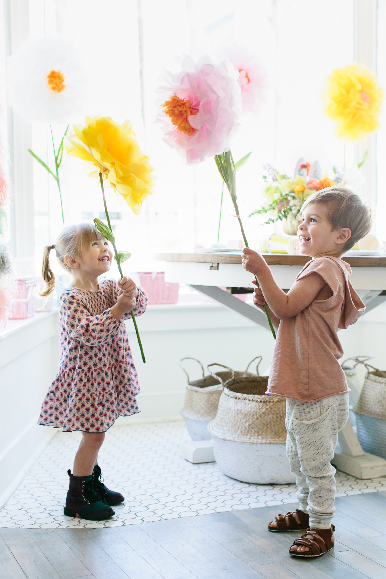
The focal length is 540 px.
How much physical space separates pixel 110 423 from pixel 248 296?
1586 millimetres

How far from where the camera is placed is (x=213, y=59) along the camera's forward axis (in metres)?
1.15

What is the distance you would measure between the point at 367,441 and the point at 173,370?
1074 millimetres

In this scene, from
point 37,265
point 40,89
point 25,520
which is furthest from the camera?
point 37,265

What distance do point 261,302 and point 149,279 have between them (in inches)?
57.3

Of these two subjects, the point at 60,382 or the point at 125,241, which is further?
the point at 125,241

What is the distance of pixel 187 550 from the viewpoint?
57.7 inches

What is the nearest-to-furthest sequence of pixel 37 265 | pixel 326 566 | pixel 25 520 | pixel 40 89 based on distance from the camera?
pixel 326 566
pixel 25 520
pixel 40 89
pixel 37 265

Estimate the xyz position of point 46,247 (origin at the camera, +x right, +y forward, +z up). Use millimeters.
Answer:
(-479, 1774, 136)

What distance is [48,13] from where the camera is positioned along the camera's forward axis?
2701 mm

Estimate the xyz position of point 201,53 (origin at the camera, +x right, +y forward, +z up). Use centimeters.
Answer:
(2, 126, 55)

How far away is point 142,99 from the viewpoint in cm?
289

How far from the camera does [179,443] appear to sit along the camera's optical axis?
97.2 inches

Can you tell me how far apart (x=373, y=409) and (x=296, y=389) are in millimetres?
853

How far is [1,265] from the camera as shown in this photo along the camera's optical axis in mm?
1626

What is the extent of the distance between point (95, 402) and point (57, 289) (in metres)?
1.09

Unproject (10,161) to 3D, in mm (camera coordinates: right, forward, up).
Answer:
(-832, 2477, 581)

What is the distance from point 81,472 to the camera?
1.71m

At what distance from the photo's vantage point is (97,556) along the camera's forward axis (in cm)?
144

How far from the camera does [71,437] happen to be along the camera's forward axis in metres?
2.52

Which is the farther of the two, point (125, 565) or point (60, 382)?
point (60, 382)

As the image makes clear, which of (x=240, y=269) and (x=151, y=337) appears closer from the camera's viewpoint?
(x=240, y=269)

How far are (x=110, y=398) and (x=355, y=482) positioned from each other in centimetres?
96
